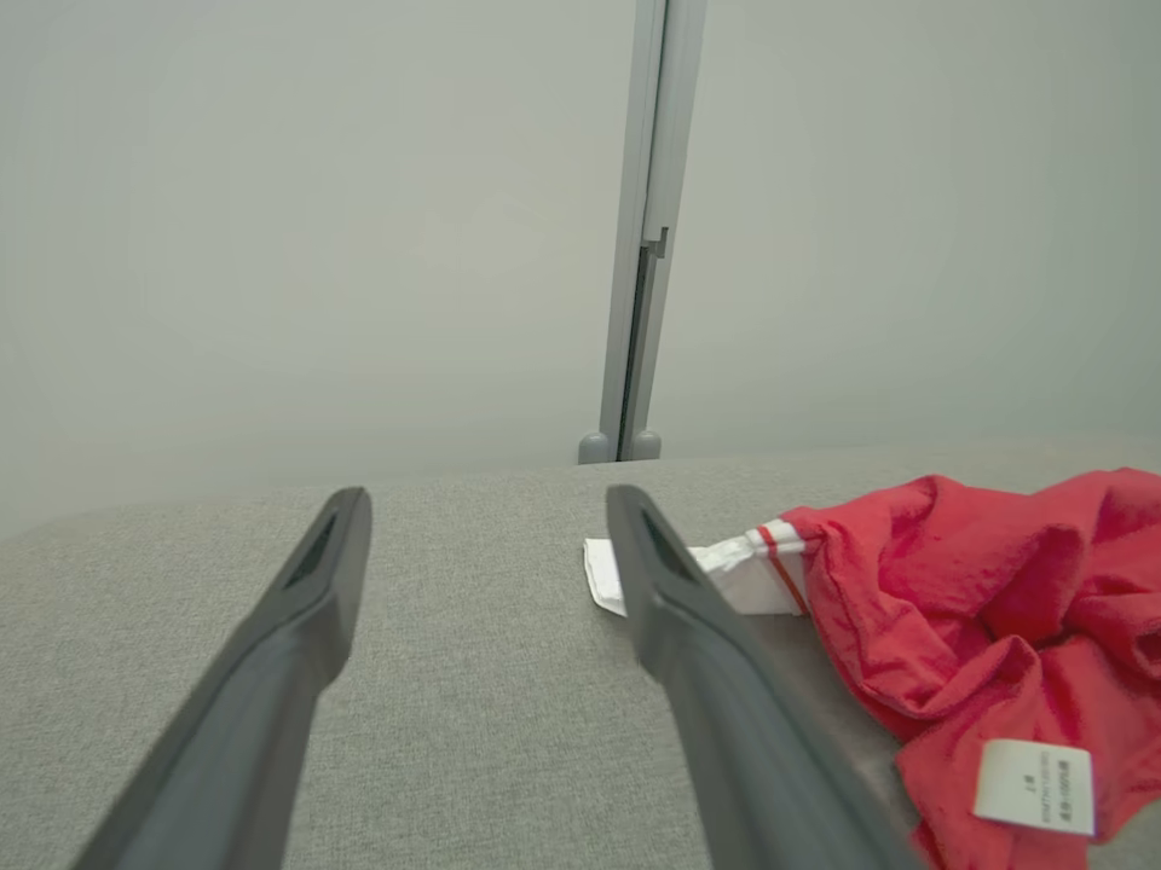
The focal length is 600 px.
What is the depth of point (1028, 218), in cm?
73.3
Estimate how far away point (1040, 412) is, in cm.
88.7
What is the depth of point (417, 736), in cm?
24.9
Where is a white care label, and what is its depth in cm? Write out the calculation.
Position in the image: (1038, 775)
Endpoints: (1033, 826), (1045, 743)
Apparent size = √((1045 - 1033)² + (826 - 743)²) = 84 px
Physical size ≈ 2.5 cm
Distance = focal length · physical size / apparent size = 600 · 2.5 / 84 = 17.9 cm
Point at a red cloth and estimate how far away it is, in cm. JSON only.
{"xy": [1038, 618], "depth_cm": 23.4}
